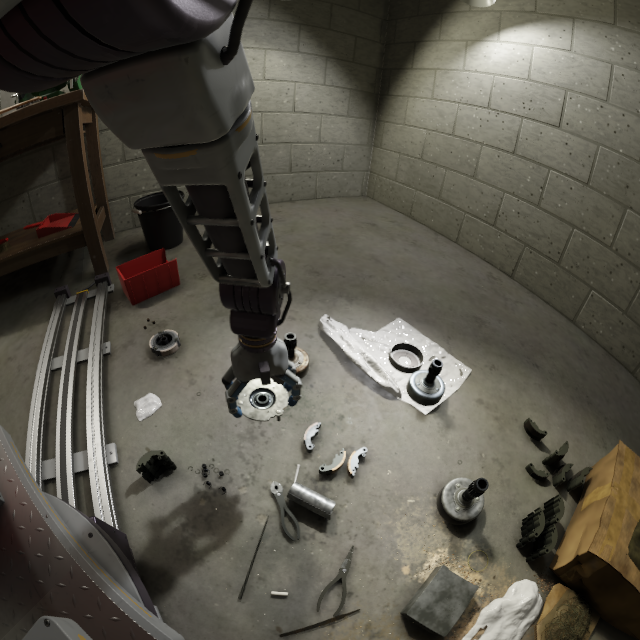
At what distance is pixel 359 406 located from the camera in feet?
2.62

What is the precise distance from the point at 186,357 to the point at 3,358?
0.85 m

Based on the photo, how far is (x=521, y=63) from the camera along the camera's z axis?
0.94 m

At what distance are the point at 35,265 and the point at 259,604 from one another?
2.07 m

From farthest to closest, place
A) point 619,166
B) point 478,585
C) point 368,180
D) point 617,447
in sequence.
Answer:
point 368,180
point 619,166
point 617,447
point 478,585

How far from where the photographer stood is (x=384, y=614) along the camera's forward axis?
0.38 metres

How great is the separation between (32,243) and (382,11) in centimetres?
274.5

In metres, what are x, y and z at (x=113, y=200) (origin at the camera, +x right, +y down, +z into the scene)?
(-1.285, -0.744, 1.492)

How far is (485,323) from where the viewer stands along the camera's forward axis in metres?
1.15

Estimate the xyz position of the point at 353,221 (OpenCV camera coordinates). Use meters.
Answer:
(0.219, -0.644, 1.913)

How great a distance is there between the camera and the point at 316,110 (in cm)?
179.6

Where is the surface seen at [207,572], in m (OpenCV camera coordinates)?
(-0.222, 0.497, 0.426)

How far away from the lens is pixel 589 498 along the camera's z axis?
0.47 m

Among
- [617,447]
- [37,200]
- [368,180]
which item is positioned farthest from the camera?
[368,180]

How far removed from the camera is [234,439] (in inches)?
26.98

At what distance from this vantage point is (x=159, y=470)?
56.9 cm

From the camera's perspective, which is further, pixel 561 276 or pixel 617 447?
pixel 561 276

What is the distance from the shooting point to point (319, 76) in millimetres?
1635

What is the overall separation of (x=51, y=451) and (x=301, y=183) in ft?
7.11

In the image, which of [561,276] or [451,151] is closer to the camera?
[561,276]

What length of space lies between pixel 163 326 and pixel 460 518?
41.66 inches

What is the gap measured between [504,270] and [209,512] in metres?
1.80

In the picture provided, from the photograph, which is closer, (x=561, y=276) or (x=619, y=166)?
(x=619, y=166)
